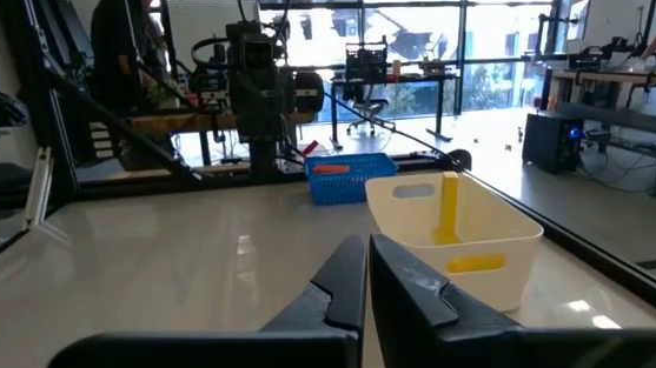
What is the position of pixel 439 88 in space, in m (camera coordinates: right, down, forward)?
(1.252, -1.065, 4.268)

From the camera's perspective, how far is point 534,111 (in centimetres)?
343.7

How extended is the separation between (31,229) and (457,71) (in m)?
4.374

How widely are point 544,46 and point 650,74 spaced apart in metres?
1.512

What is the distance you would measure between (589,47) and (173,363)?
4.375 metres

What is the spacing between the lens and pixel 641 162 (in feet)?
9.952

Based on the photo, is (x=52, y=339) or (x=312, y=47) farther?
(x=312, y=47)

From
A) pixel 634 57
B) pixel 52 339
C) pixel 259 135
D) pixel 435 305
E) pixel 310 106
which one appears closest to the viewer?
pixel 435 305

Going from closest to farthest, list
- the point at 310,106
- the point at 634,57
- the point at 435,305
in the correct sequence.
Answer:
the point at 435,305 < the point at 310,106 < the point at 634,57

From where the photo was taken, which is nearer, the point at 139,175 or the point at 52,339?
the point at 52,339

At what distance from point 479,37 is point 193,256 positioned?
4508 mm

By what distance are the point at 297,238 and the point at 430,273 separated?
452 mm

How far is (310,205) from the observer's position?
634mm

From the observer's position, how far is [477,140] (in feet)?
12.810

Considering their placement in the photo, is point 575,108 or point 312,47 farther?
point 312,47

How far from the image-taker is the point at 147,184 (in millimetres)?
729

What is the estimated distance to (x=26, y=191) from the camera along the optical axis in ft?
2.382

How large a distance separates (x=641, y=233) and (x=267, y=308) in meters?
2.558

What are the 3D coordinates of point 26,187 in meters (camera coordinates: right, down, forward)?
(-0.573, 0.007, 0.737)

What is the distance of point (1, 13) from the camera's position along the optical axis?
605 mm

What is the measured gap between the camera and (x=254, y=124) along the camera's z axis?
69.9cm

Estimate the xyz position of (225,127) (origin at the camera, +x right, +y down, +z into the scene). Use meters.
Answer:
(-0.439, -0.243, 1.665)

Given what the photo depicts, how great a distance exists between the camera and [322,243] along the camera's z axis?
0.505 m
